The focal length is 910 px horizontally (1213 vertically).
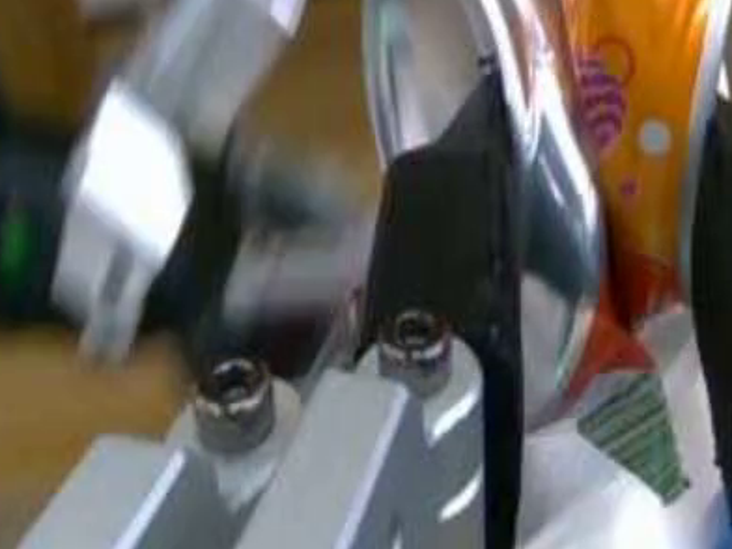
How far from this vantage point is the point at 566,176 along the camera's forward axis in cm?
12.4

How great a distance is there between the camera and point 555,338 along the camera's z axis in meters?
0.125

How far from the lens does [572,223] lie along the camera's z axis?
0.124 m

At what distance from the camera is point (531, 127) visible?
12.5 cm

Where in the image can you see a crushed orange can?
(604, 40)

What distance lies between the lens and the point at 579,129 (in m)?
0.123

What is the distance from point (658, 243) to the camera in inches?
4.85
